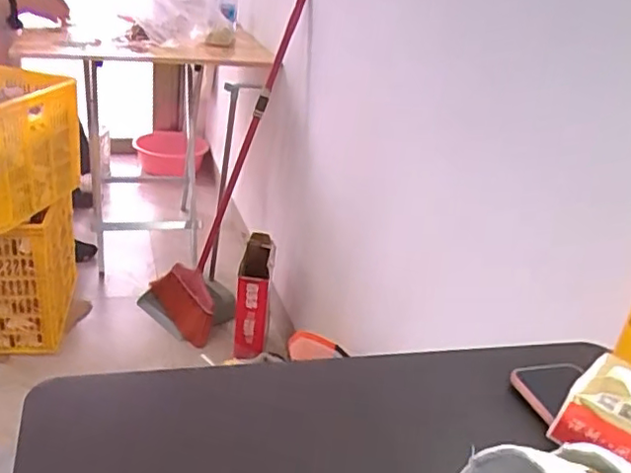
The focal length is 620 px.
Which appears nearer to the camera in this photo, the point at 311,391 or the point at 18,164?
the point at 311,391

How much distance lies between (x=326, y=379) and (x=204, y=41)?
1.94 meters

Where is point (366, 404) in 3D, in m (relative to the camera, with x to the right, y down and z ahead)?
(0.043, 0.145, 0.534)

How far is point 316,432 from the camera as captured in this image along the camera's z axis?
1.651 feet

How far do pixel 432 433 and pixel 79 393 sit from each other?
0.978 feet

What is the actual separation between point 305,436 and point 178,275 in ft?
5.35

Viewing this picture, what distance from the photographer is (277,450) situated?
1.589 feet

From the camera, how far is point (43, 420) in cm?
48.2

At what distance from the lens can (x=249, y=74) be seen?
2105mm

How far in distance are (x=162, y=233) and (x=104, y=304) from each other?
16.37 inches

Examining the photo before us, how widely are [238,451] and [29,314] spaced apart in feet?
4.41

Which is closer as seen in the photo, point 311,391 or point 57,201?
point 311,391

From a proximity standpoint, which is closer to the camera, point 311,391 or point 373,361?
point 311,391

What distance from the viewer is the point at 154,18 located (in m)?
2.15

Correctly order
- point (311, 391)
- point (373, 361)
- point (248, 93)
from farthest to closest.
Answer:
point (248, 93) → point (373, 361) → point (311, 391)

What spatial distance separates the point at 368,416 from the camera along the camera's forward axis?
20.56 inches

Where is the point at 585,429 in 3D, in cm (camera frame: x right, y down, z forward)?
(20.7, 15.0, 49.7)

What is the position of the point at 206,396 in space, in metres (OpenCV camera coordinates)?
(-0.094, 0.139, 0.522)

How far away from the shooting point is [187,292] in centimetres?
200.3

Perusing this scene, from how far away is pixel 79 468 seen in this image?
45.1 centimetres

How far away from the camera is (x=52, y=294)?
67.53 inches

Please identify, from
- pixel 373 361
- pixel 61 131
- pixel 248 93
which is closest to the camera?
pixel 373 361

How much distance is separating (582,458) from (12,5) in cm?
205.4
